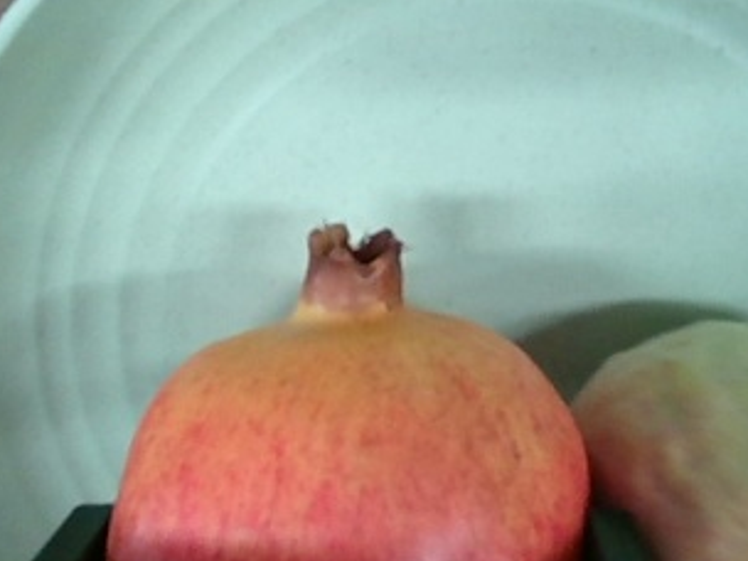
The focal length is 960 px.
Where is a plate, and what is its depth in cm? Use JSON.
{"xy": [631, 28], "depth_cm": 17.4}
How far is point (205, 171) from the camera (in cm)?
18.0
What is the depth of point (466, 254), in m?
0.188
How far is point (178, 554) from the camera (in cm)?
12.5
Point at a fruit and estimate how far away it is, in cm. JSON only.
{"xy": [348, 525], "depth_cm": 12.4}
